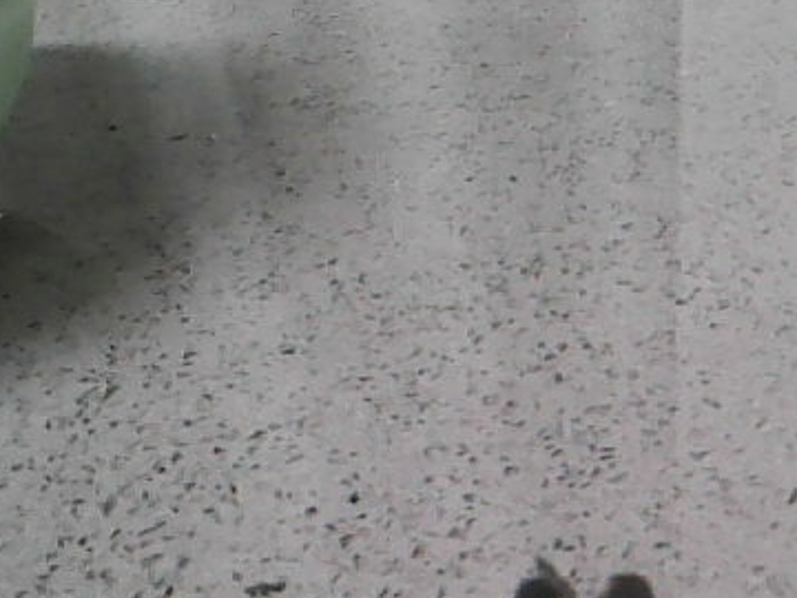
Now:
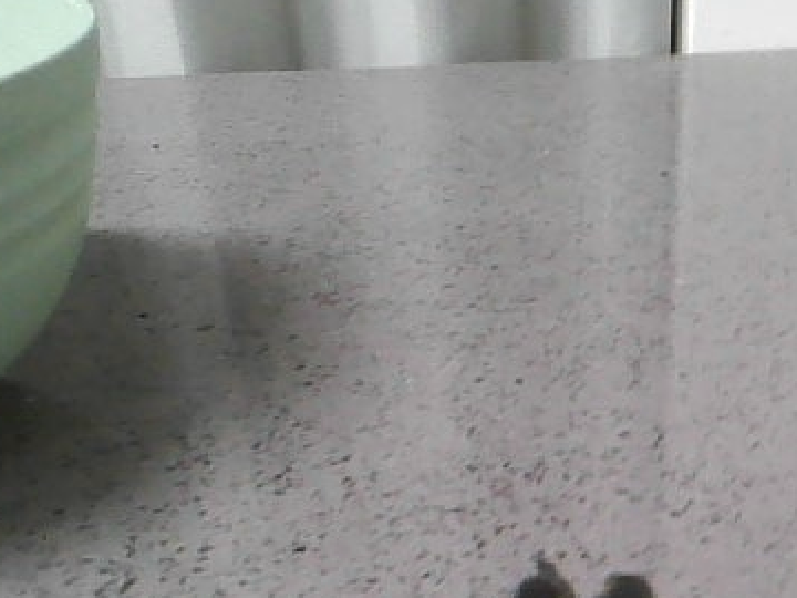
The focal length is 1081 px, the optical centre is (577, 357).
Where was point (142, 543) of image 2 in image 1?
[123, 351]
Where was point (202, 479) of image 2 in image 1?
[182, 287]
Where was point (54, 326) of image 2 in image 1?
[20, 143]
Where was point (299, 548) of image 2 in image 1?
[288, 350]
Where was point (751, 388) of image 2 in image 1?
[761, 175]
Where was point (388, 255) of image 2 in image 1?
[370, 59]
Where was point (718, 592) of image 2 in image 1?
[728, 376]
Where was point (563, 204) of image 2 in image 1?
out of view
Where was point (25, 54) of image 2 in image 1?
out of view
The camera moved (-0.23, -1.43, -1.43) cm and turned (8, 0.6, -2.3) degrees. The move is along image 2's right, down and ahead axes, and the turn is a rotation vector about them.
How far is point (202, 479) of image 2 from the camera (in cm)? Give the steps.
In image 1: (182, 287)
Lens distortion: small
Corrected for the turn = (182, 287) rotated by (-8, -0.6, 2.3) degrees = (169, 422)
Disparity in y = 422 - 479 = -57 px
Pixels from centre = 422 - 357 = 65 px
Depth = (focal length * move down - pixels from centre * move ahead) / disparity = (1081 * (-1.43) - 65 * (-1.43)) / (-57) = (-1545.83 - (-92.95)) / (-57) = -1452.88 / (-57) = 25.5 cm
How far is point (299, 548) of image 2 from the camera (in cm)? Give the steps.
In image 1: (288, 350)
Lens distortion: small
Corrected for the turn = (288, 350) rotated by (-8, -0.6, 2.3) degrees = (271, 490)
Disparity in y = 490 - 548 = -58 px
Pixels from centre = 490 - 357 = 133 px
Depth = (focal length * move down - pixels from centre * move ahead) / disparity = (1081 * (-1.43) - 133 * (-1.43)) / (-58) = (-1545.83 - (-190.19)) / (-58) = -1355.64 / (-58) = 23.4 cm
